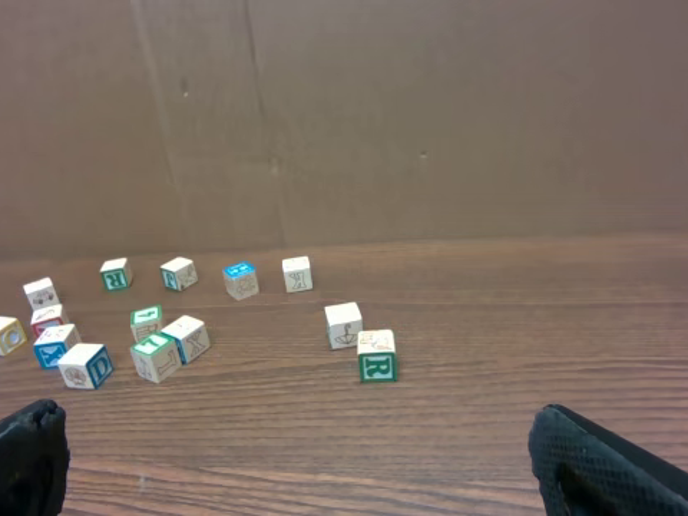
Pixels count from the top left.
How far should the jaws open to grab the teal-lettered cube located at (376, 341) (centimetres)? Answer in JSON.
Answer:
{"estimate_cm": 2.8}
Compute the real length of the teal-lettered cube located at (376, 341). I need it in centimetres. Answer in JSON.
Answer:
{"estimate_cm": 4.0}
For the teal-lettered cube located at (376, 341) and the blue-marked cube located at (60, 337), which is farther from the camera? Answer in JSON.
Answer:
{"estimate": "blue-marked cube"}
